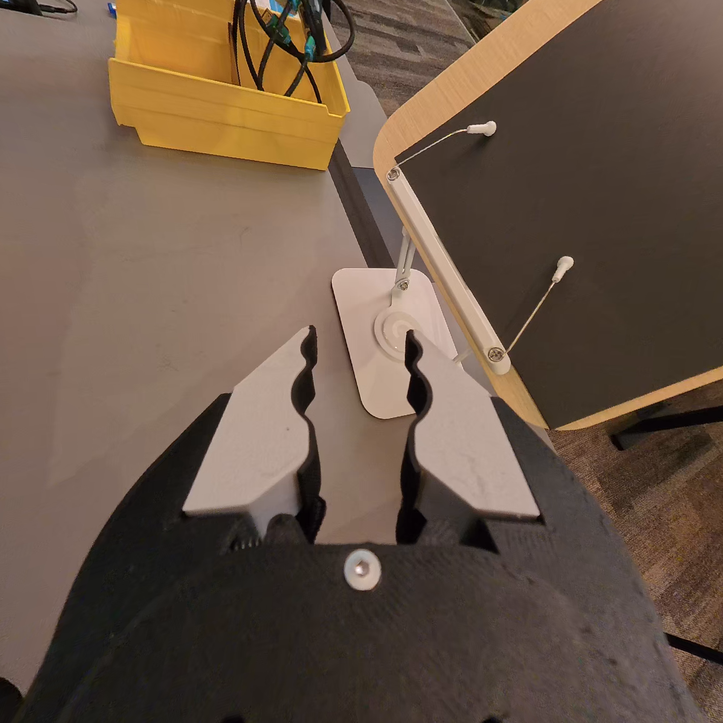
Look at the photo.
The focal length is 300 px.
Give me the range from the camera to the surface at (194, 646). Roughly is fine. Use a full sentence.
The surface at (194, 646) is at a depth of 4 cm.

What is the depth value of the surface at (681, 398)? Roughly is fine. Use a full sentence.
The camera's distance to the surface at (681, 398) comes out to 176 cm.

How far back from the lens is the surface at (213, 96)? Roughly is fine. Use a full sentence.
Seen from the camera, the surface at (213, 96) lies at a depth of 38 cm.

How far away does the surface at (330, 245) sit from the point where this was shot? Roughly is fine. Use a full sentence.
The distance between the lens and the surface at (330, 245) is 46 cm.

